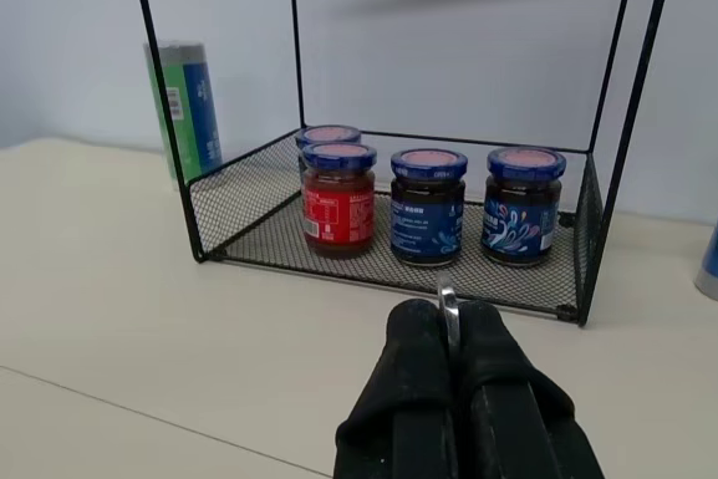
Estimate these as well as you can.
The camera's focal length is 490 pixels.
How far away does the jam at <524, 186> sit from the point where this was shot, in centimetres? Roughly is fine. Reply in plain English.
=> Relative to the camera, the jam at <524, 186> sits at a depth of 35 centimetres.
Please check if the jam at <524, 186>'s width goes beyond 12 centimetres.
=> No.
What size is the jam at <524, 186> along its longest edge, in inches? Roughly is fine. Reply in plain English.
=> The estimated length of the jam at <524, 186> is 4 inches.
